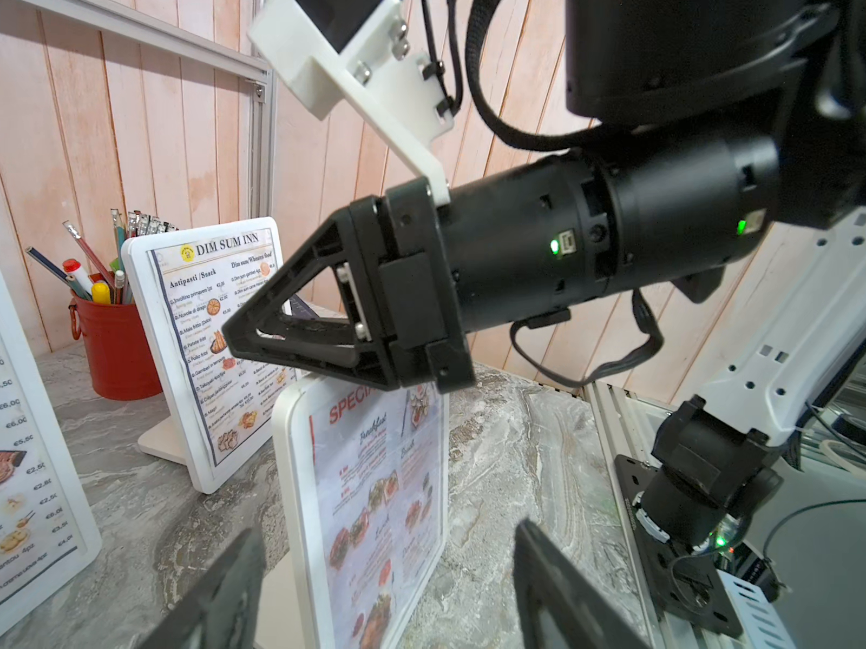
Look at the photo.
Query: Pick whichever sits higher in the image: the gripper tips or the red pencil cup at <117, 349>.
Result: the red pencil cup at <117, 349>
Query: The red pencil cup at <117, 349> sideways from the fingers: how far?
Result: 29.2 cm to the left
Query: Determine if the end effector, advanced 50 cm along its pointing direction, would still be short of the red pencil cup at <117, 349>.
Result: no
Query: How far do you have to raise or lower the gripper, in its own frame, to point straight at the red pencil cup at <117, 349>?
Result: 10.4 cm down
